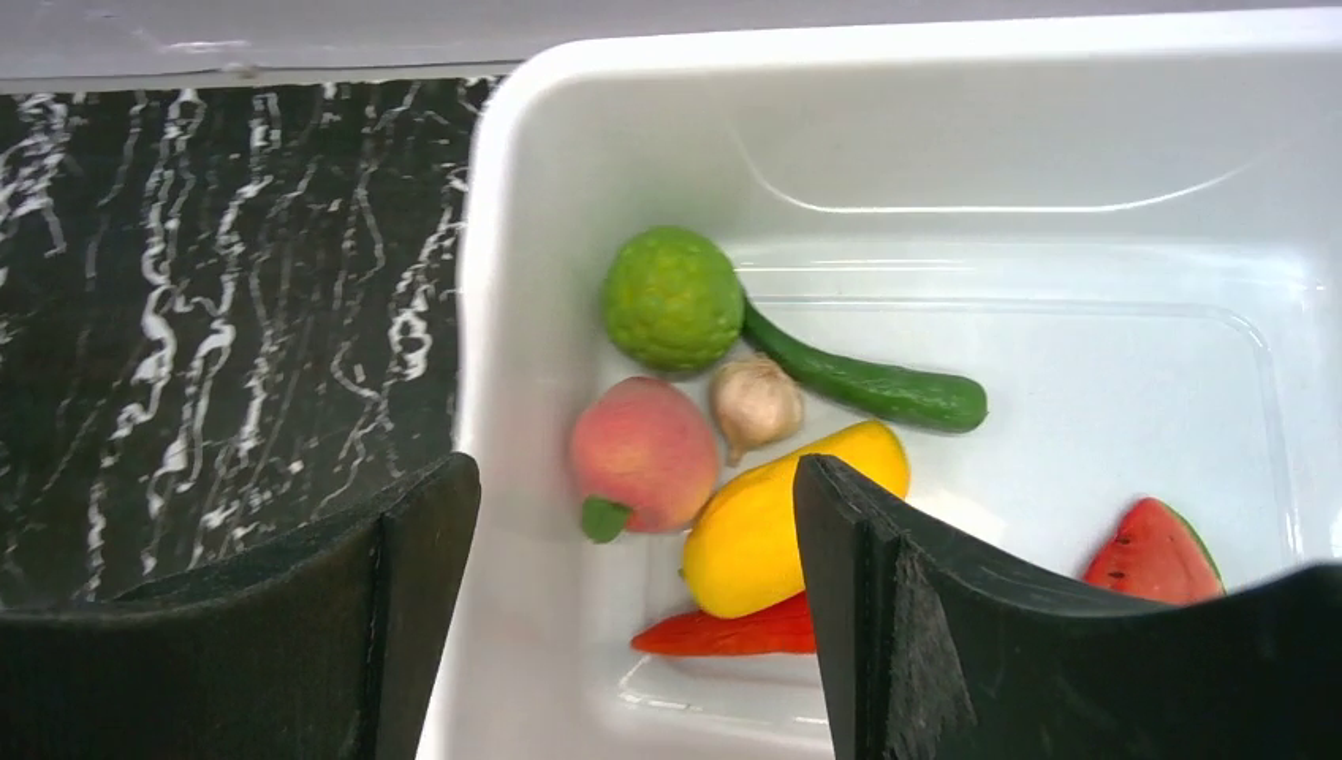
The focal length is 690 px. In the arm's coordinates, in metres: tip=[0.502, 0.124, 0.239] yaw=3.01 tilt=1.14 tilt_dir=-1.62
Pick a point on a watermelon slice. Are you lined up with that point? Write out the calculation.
Watermelon slice: at (1152, 562)
Where the gripper would land if lowered vertically: (705, 517)
Gap right in the picture ≈ 0.204 m
Gap up in the picture ≈ -0.021 m
Picture right, in the arm's axes = (cos(yaw), sin(yaw)) = (cos(3.01), sin(3.01)) = (-0.991, 0.131)
Picture up, in the arm's axes = (-sin(yaw), cos(yaw)) = (-0.131, -0.991)
Move = gap right × picture right + gap up × picture up = 0.204 × (-0.991, 0.131) + (-0.021) × (-0.131, -0.991) = (-0.199, 0.048) m
Goal = tip + move = (0.502, 0.124) + (-0.199, 0.048) = (0.303, 0.172) m
Distance to move = √((-0.199)² + 0.048²) = 0.205 m
Lined up (within 0.02 m)? 0.205 ≥ 0.02, so no
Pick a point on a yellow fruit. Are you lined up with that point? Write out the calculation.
Yellow fruit: at (743, 554)
Where the gripper would land if lowered vertically: (705, 517)
Gap right in the picture ≈ 0.017 m
Gap up in the picture ≈ -0.017 m
Picture right, in the arm's axes = (cos(yaw), sin(yaw)) = (cos(3.01), sin(3.01)) = (-0.991, 0.131)
Picture up, in the arm's axes = (-sin(yaw), cos(yaw)) = (-0.131, -0.991)
Move = gap right × picture right + gap up × picture up = 0.017 × (-0.991, 0.131) + (-0.017) × (-0.131, -0.991) = (-0.015, 0.019) m
Goal = tip + move = (0.502, 0.124) + (-0.015, 0.019) = (0.487, 0.143) m
Distance to move = √((-0.015)² + 0.019²) = 0.024 m
Lined up (within 0.02 m)? 0.024 ≥ 0.02, so no
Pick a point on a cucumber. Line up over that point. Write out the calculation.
Cucumber: at (929, 399)
Where the gripper would land if lowered vertically: (705, 517)
Gap right in the picture ≈ 0.109 m
Gap up in the picture ≈ 0.056 m
Picture right, in the arm's axes = (cos(yaw), sin(yaw)) = (cos(3.01), sin(3.01)) = (-0.991, 0.131)
Picture up, in the arm's axes = (-sin(yaw), cos(yaw)) = (-0.131, -0.991)
Move = gap right × picture right + gap up × picture up = 0.109 × (-0.991, 0.131) + 0.056 × (-0.131, -0.991) = (-0.115, -0.041) m
Goal = tip + move = (0.502, 0.124) + (-0.115, -0.041) = (0.387, 0.083) m
Distance to move = √((-0.115)² + (-0.041)²) = 0.122 m
Already lined up (within 0.02 m)? 0.122 ≥ 0.02, so no
